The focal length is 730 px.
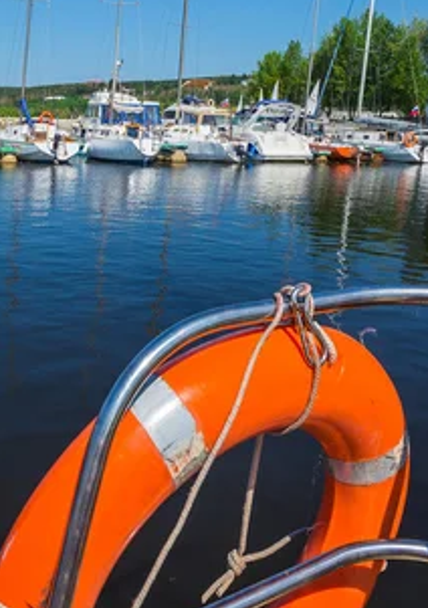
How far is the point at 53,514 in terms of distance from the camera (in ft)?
5.83

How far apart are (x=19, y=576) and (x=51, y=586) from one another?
15cm

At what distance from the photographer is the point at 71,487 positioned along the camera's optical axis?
178 centimetres

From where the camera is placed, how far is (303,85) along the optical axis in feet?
232

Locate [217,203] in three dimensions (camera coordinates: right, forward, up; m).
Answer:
(0.07, 23.35, 3.22)

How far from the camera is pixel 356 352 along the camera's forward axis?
7.19 feet

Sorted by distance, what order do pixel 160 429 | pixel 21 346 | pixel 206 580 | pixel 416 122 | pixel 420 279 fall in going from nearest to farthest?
pixel 160 429, pixel 206 580, pixel 21 346, pixel 420 279, pixel 416 122

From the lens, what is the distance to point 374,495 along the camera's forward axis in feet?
8.03

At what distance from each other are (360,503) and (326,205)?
22.2 m

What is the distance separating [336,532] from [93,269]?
1055 centimetres

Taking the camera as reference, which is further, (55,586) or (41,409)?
(41,409)

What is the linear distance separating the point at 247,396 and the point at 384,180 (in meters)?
34.3

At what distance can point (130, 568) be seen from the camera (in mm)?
4527

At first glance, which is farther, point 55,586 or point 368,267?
point 368,267

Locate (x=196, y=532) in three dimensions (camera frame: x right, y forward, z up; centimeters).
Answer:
(-12, 491, -151)

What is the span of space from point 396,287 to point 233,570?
931mm

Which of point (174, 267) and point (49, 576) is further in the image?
point (174, 267)

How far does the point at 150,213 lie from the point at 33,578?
1899 cm

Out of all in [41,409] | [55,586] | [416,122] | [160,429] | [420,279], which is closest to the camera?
[55,586]

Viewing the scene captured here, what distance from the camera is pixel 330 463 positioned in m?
2.48

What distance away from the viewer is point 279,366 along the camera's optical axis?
77.3 inches

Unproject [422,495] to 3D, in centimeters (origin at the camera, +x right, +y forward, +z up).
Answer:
(152, 563, -141)

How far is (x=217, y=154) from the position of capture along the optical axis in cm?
3954
